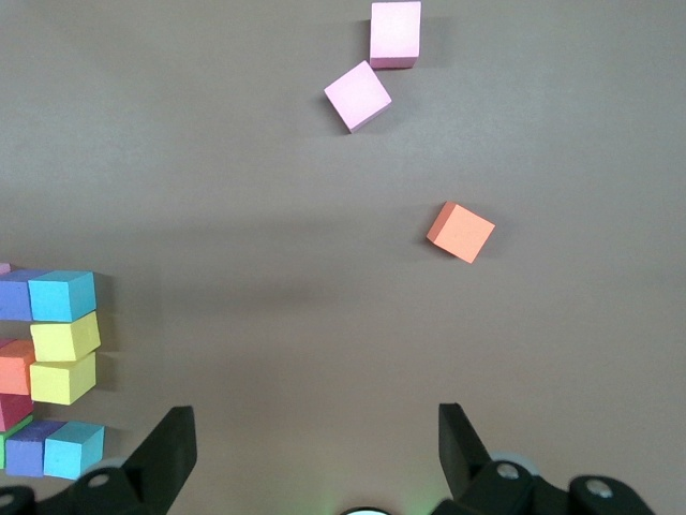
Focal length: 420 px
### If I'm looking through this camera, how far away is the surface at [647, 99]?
552 millimeters.

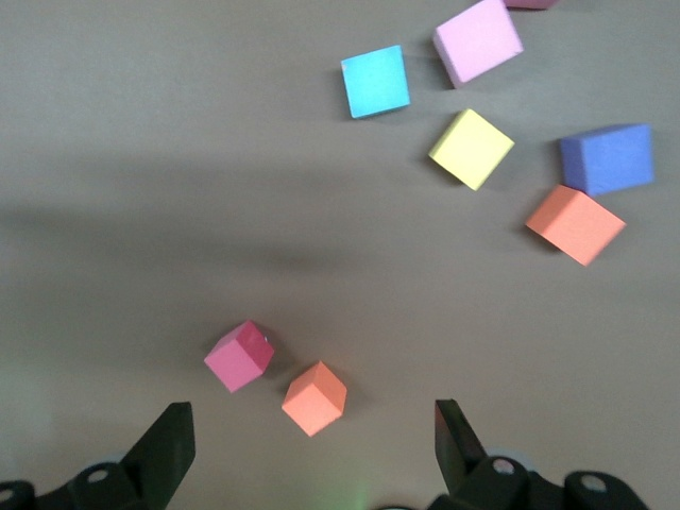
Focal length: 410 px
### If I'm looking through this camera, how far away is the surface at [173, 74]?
504 millimeters.

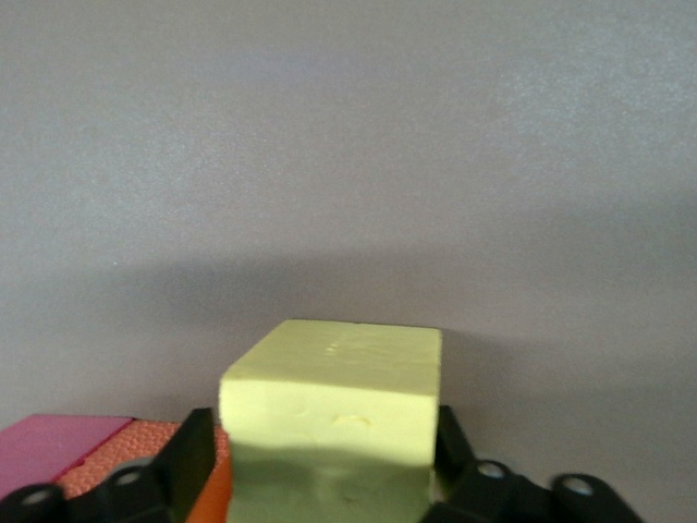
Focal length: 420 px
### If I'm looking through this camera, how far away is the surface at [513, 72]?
146 millimeters.

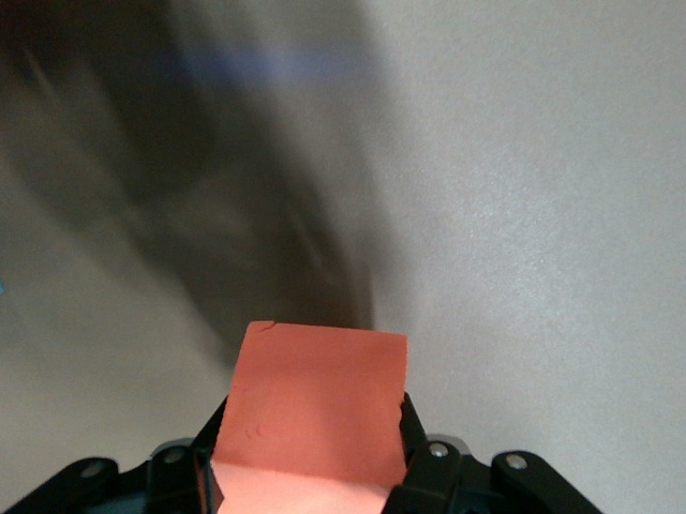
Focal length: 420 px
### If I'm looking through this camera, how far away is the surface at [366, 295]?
189 millimeters.

